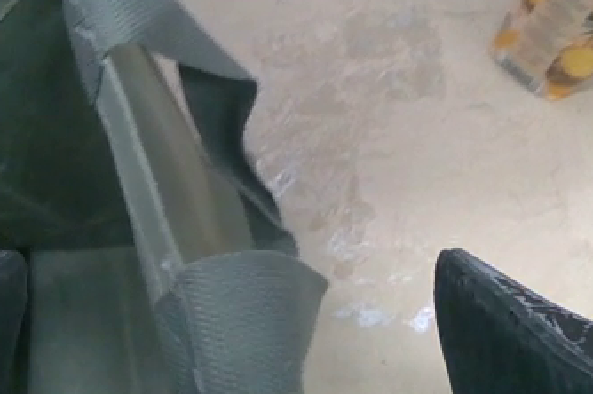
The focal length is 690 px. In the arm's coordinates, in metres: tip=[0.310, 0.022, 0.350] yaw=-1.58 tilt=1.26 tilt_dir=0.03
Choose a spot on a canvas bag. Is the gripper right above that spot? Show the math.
Canvas bag: at (22, 125)
Where the gripper would land: (246, 300)
Offset right in the image ≈ -0.114 m
Offset up in the image ≈ 0.100 m
Image right, in the arm's axes = (cos(yaw), sin(yaw)) = (cos(-1.58), sin(-1.58)) = (-0.009, -1.000)
Image up, in the arm's axes = (-sin(yaw), cos(yaw)) = (1.000, -0.009)
Move = offset right × image right + offset up × image up = -0.114 × (-0.009, -1.000) + 0.100 × (1.000, -0.009) = (0.101, 0.113) m
Target = tip + move = (0.310, 0.022) + (0.101, 0.113) = (0.411, 0.135) m
Distance to move = √(0.101² + 0.113²) = 0.152 m
Lined up (within 0.02 m)? 0.152 ≥ 0.02, so no
